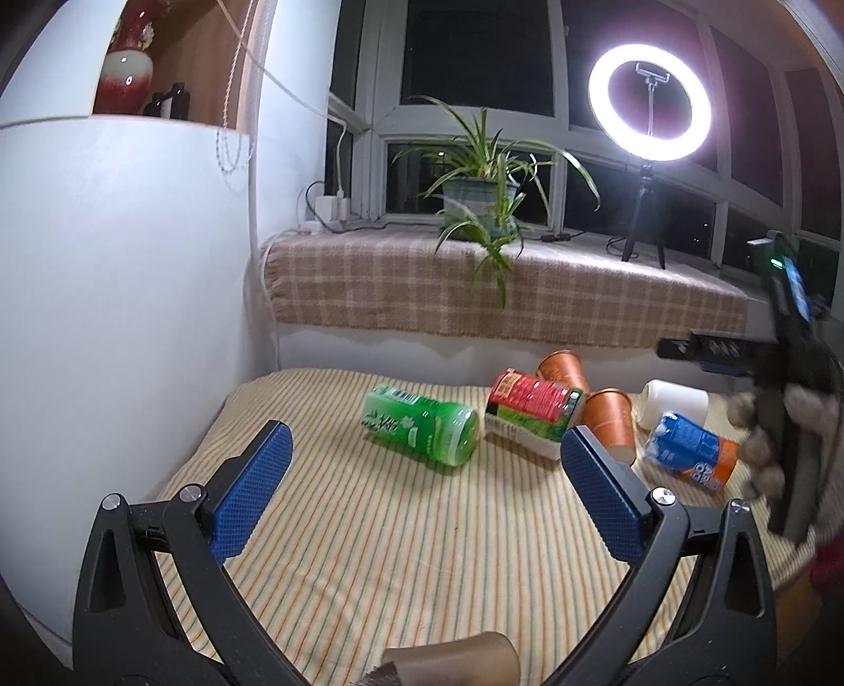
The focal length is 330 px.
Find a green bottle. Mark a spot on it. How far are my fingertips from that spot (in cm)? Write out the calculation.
Where the fingertips would meet: at (422, 418), depth ≈ 13.1 cm
Green bottle: at (435, 429), depth ≈ 30.0 cm
Forward = object depth - fingertip depth = 30.0 - 13.1 = 16.9 cm
Right of the fingertips ≈ 1.2 cm
Down from the fingertips ≈ 5.6 cm
Straight-line distance = √(forward² + right² + down²) = √(16.9² + 1.2² + 5.6²) = 17.8 cm
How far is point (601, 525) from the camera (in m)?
0.07
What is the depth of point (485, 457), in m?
0.33
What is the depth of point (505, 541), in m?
0.23
